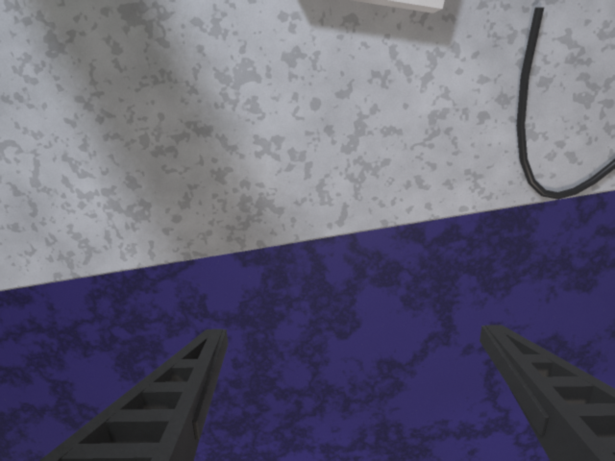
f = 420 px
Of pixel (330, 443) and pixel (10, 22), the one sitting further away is pixel (330, 443).
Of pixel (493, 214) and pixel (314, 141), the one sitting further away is pixel (493, 214).
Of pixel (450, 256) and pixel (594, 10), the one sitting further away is pixel (450, 256).
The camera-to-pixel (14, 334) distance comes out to 1295 millimeters.
